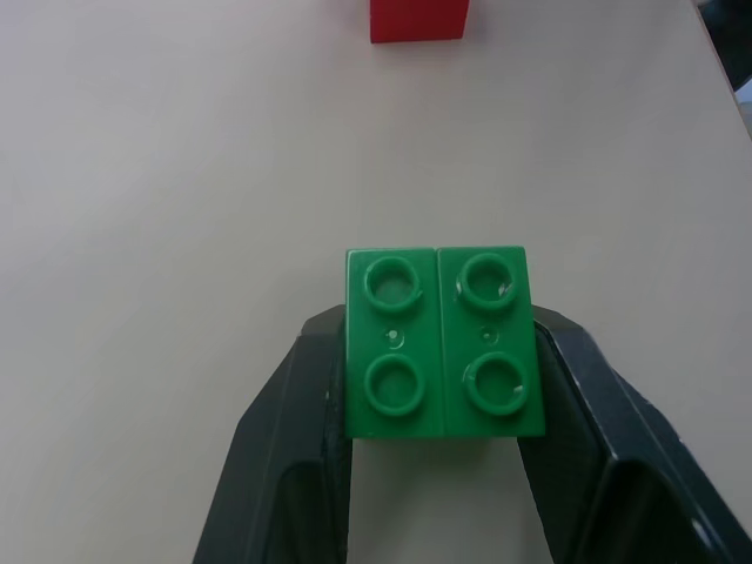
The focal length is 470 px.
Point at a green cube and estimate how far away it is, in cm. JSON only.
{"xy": [442, 361], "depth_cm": 7.7}
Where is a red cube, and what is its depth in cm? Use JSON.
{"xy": [397, 20], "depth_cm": 15.1}
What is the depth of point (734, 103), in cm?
13.5
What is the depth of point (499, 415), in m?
0.072
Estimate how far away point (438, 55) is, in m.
0.152
